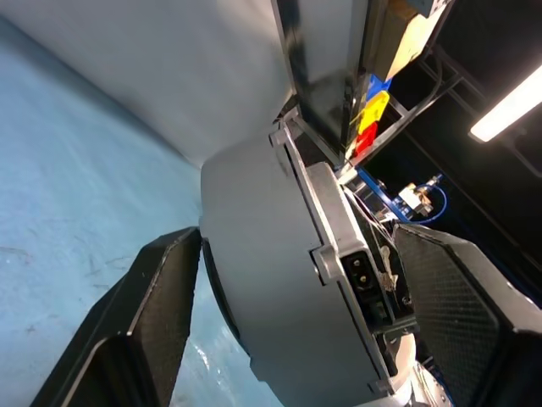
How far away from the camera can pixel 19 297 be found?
174mm

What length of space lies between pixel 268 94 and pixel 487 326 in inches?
33.22

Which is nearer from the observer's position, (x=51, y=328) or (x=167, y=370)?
(x=167, y=370)

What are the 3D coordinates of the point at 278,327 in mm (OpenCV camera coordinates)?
(2, 31, 86)

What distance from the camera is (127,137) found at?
524 mm

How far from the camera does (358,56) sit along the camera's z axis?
2.069 ft

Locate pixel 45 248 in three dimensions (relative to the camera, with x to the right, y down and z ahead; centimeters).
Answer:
(-14.7, 2.4, 21.3)

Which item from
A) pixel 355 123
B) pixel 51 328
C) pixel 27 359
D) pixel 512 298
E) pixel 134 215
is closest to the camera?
pixel 512 298

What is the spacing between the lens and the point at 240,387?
1.004ft

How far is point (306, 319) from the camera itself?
0.084 meters

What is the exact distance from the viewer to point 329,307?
0.083 m

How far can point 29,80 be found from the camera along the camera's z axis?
364 mm

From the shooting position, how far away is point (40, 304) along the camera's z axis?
0.181 meters

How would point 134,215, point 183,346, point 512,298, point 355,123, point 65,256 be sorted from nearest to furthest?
point 512,298
point 183,346
point 65,256
point 134,215
point 355,123

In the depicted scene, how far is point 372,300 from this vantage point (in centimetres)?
9.6

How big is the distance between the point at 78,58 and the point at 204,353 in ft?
1.607

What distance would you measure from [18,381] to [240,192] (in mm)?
139

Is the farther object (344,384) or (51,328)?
(51,328)

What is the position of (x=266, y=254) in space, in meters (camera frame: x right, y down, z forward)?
(-0.001, 0.012, 0.086)

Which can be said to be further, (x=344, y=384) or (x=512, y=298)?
(x=344, y=384)

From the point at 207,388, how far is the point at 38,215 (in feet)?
0.591

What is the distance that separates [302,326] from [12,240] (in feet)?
0.645

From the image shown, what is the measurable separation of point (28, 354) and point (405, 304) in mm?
171
